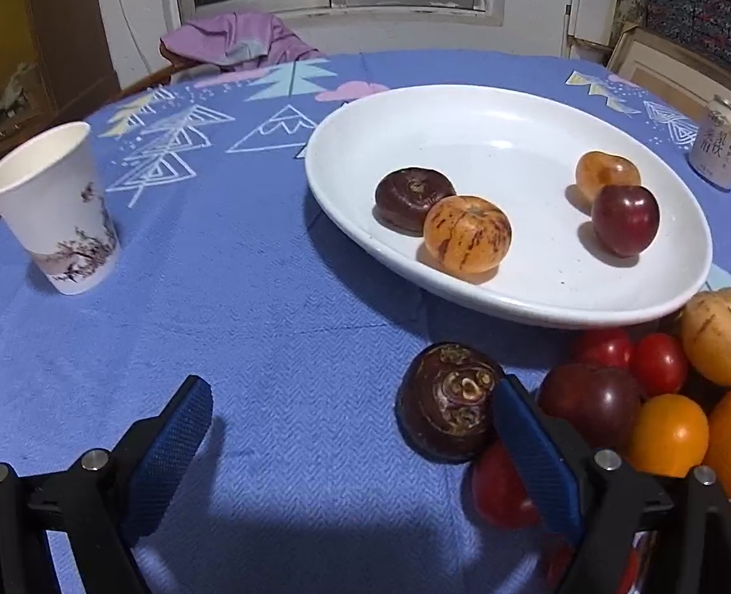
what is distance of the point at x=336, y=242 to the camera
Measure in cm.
Depth: 21 centimeters.

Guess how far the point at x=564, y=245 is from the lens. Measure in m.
It's roughly 0.19 meters from the lens.

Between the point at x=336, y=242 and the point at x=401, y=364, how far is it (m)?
roughly 0.08 meters

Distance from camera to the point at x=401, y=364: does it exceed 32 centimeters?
No

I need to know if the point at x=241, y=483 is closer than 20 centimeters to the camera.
Yes

